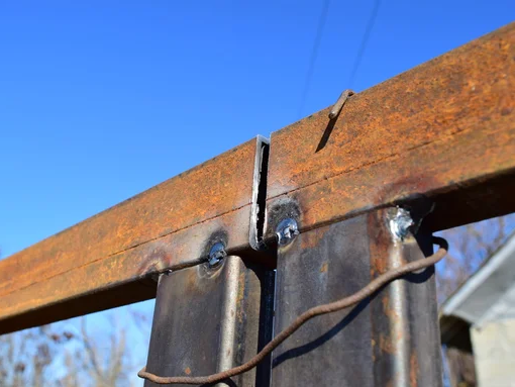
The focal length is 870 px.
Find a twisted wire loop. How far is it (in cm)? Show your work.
Position in the image: (305, 318)
Endpoints: (153, 382), (447, 246)
Span in the image = sqrt((447 - 153)^2 + (382 - 246)^2) = 324 px
Actual span ≈ 12.5 cm
Depth = focal length * actual span / span in the image = 870 * 12.5 / 324 = 33.6 cm
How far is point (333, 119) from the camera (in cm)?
39.7
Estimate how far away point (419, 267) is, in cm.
33.6
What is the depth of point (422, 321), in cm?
33.9
